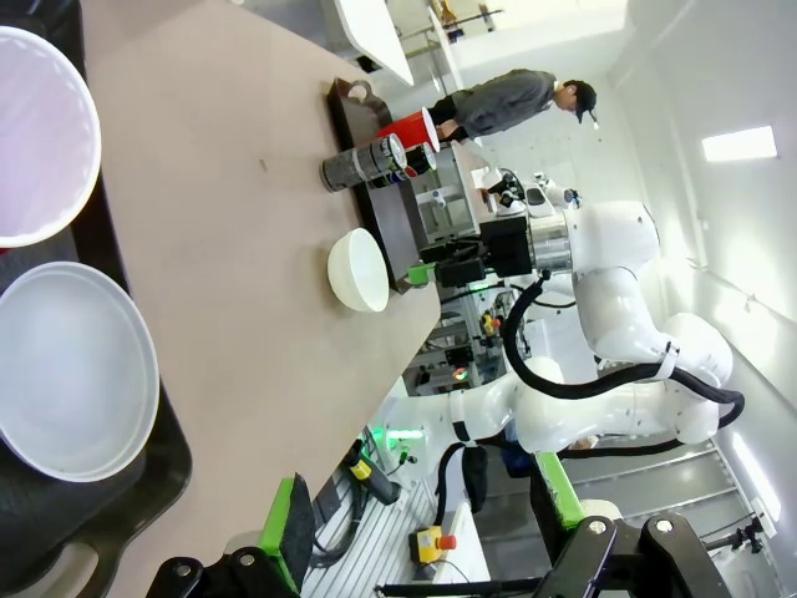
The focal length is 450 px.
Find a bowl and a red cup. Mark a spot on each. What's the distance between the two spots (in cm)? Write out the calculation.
Bowl: pixel (355, 264), depth ≈ 58.6 cm
Red cup: pixel (419, 131), depth ≈ 80.8 cm
Gap in the image plane ≈ 29.5 cm
Depth gap = 80.8 - 58.6 = 22.2 cm
Straight-line distance = sqrt(gap in the image plane^2 + depth gap^2) = sqrt(29.5^2 + 22.2^2) = 36.9 cm
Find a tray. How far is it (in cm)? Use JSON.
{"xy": [47, 513], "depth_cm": 19.8}
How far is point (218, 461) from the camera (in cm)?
36.3
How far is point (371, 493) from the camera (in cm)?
85.4
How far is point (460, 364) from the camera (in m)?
3.279
